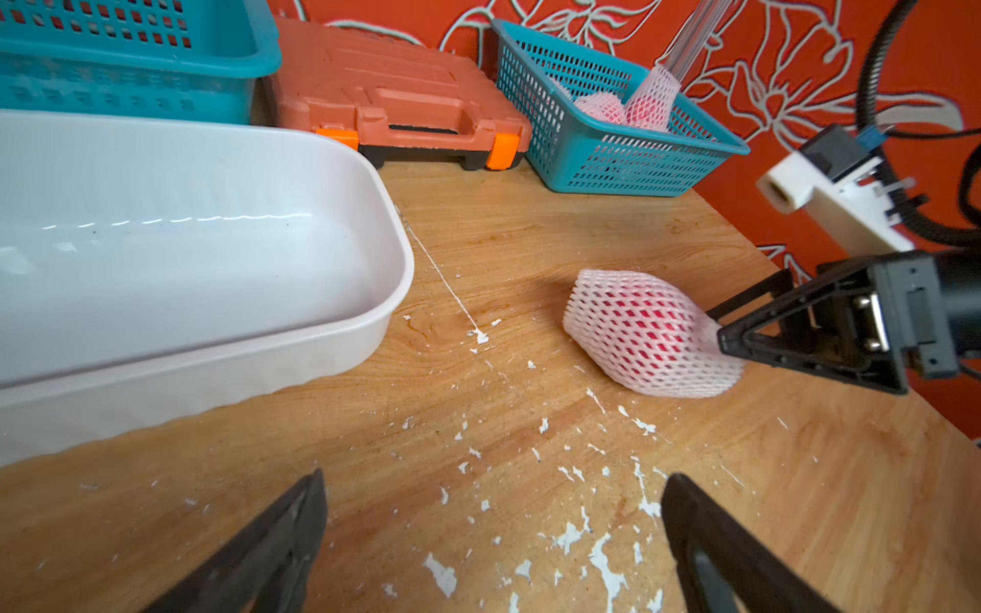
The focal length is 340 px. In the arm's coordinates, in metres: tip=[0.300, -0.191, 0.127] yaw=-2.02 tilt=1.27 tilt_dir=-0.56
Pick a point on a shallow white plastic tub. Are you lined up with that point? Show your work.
Shallow white plastic tub: pixel (206, 254)
Going straight down, the gripper lands at: (425, 564)
Error right in the image ~ -0.170 m
Error up in the image ~ 0.149 m
Image right, in the arm's axes = (cos(yaw), sin(yaw)) = (cos(-2.02), sin(-2.02)) = (-0.434, -0.901)
Image up, in the arm's axes = (-sin(yaw), cos(yaw)) = (0.901, -0.434)
Move = error right * image right + error up * image up = -0.170 * (-0.434, -0.901) + 0.149 * (0.901, -0.434) = (0.208, 0.089) m
New position = tip + move = (0.300, -0.191) + (0.208, 0.089) = (0.508, -0.102) m
Length of the move = sqrt(0.208**2 + 0.089**2) = 0.226 m
Lined up (within 0.02 m)? 0.226 >= 0.02, so no
